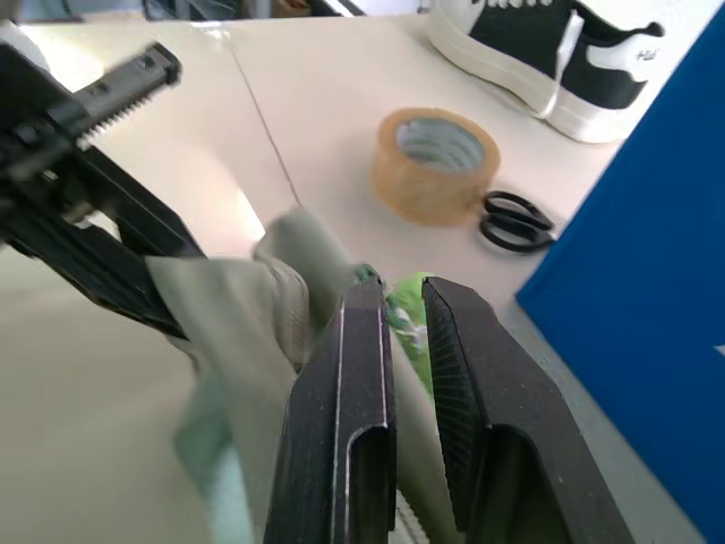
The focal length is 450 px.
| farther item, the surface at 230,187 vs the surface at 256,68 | The surface at 256,68. |
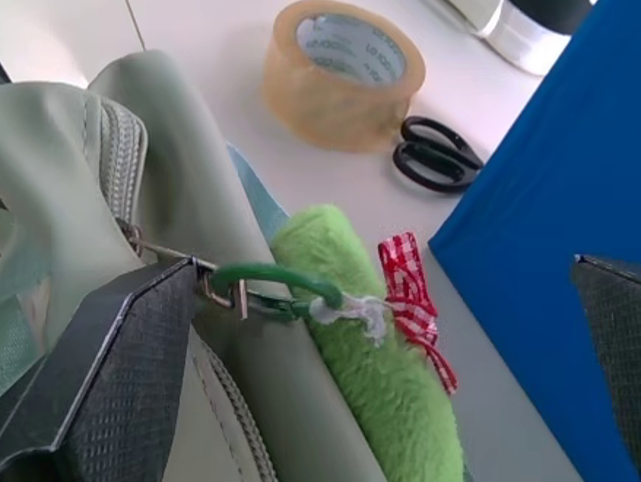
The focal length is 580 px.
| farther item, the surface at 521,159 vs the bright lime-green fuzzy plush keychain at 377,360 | The surface at 521,159. |
